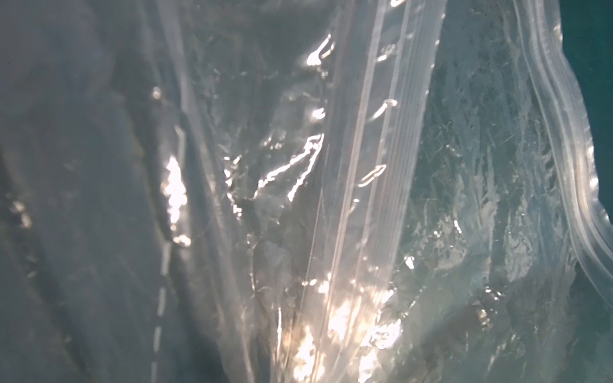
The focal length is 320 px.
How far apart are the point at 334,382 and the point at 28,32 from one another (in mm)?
135

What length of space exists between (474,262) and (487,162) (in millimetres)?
39

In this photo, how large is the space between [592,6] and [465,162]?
10.6cm

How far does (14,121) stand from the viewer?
0.263ft

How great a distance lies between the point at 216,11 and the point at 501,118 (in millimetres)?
114

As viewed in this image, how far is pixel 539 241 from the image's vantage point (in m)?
0.139

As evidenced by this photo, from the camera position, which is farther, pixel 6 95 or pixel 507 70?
pixel 507 70

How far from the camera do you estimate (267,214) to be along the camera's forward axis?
10.1 centimetres

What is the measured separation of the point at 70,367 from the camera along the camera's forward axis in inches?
3.63

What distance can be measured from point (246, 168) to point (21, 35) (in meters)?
0.059

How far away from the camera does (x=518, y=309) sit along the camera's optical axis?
13.9cm

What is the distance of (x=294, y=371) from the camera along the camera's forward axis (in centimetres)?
11.3

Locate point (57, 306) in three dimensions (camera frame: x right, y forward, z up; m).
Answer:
(-0.070, 0.089, -0.030)

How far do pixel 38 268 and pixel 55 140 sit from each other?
3.2 cm

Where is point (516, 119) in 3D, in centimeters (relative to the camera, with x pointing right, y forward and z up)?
(8.8, 13.5, 2.8)

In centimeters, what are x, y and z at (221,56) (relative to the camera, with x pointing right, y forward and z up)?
(-2.3, 9.0, 3.4)

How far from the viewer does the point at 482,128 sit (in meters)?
0.130

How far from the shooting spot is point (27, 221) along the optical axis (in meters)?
0.083

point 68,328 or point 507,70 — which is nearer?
point 68,328

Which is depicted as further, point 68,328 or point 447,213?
point 447,213

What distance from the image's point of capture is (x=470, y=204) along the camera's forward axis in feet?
0.423
